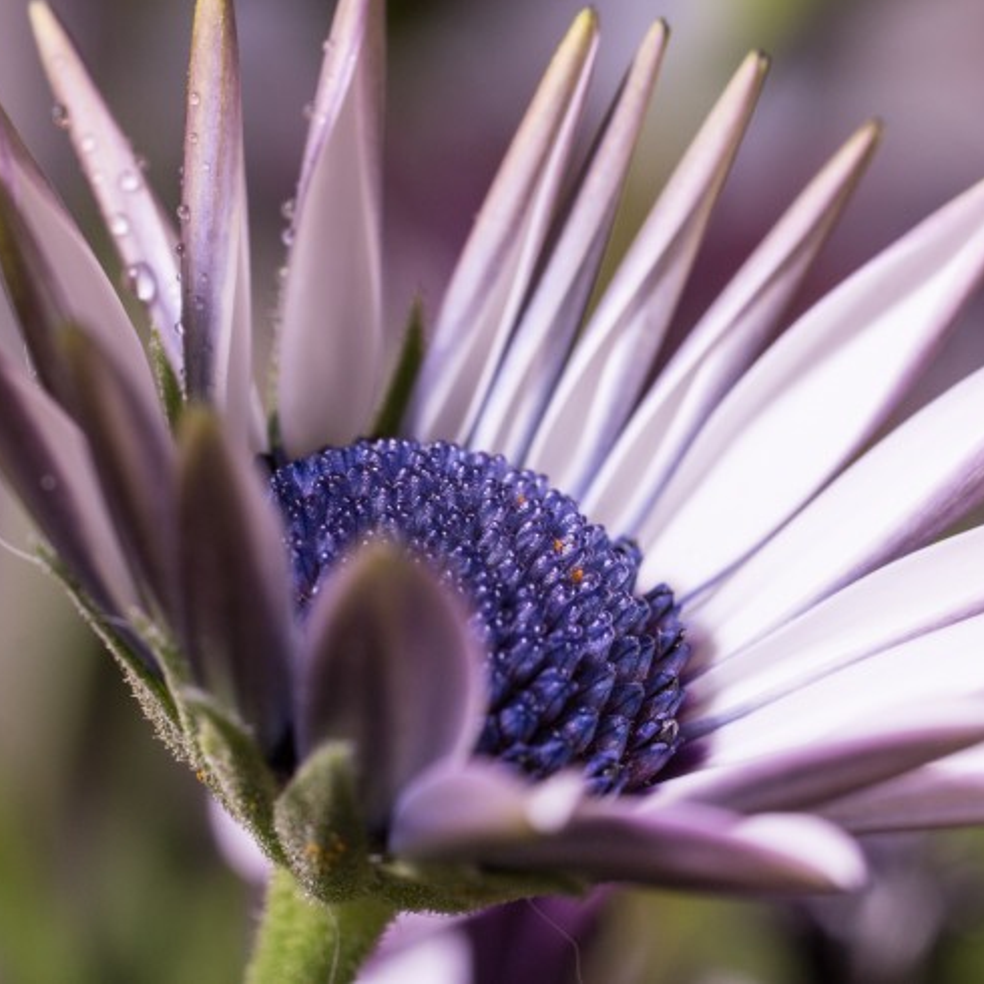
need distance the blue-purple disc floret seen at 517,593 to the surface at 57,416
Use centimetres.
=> ~2cm
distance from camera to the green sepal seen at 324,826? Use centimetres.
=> ~7cm
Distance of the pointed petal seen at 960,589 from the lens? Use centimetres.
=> ~8cm
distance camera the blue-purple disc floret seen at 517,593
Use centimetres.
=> ~9cm
